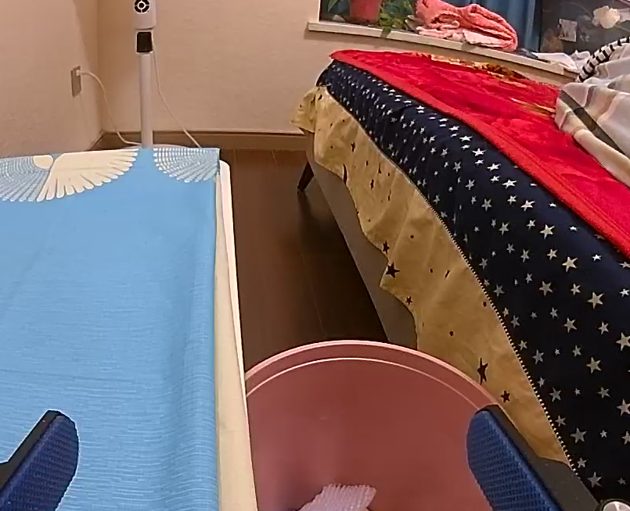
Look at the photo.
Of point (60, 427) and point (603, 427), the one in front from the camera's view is point (60, 427).
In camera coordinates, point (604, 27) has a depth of 1.78 metres.
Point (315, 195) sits 1.48 metres from the camera.
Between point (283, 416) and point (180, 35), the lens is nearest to point (283, 416).
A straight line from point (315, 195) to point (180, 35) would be 0.73 metres long.
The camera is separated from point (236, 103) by 1.66 metres.
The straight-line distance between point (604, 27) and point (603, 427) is 2.25 metres.
